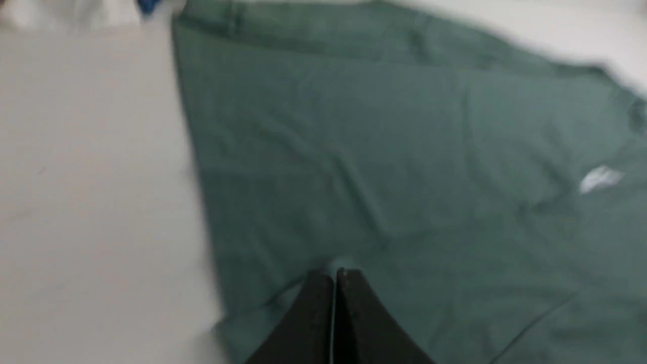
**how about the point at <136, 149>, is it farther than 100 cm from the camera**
no

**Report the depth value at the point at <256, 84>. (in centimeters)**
55

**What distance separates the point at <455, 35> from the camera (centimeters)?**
75

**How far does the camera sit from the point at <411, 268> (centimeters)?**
41

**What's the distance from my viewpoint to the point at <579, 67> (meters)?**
0.76

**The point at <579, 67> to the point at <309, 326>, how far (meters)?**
0.83

